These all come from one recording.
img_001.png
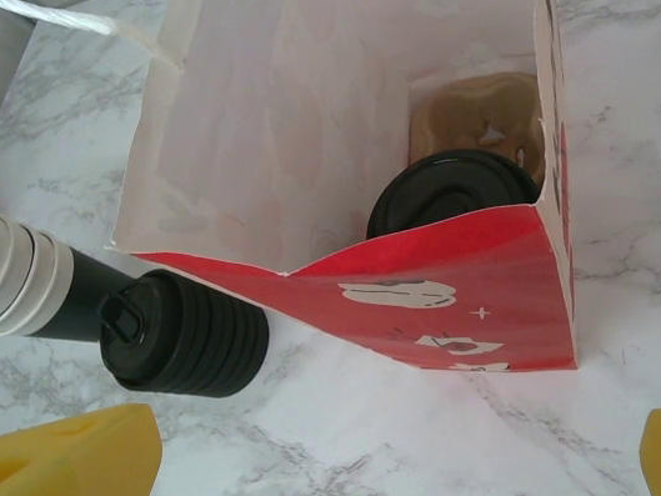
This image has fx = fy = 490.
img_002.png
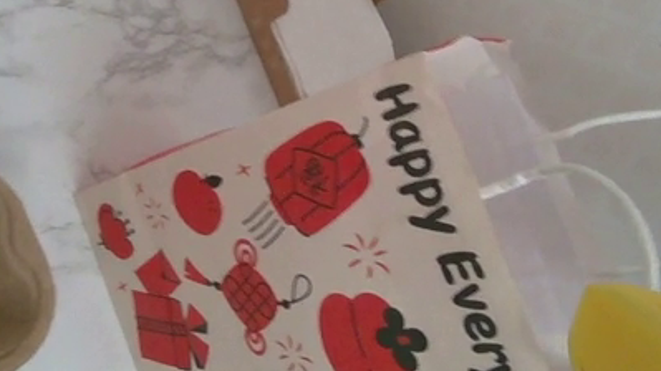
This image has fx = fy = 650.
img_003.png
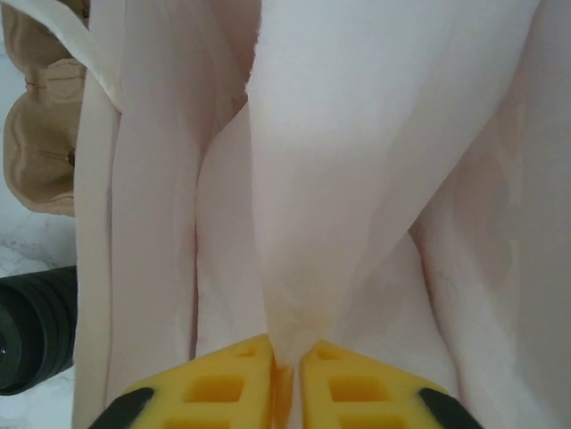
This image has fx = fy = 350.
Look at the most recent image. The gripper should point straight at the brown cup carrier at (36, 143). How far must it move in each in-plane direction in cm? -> 21.1 to the left and 0.7 up
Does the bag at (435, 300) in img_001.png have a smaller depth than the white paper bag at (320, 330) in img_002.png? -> Yep
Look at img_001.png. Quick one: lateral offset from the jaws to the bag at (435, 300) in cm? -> 1.2 to the right
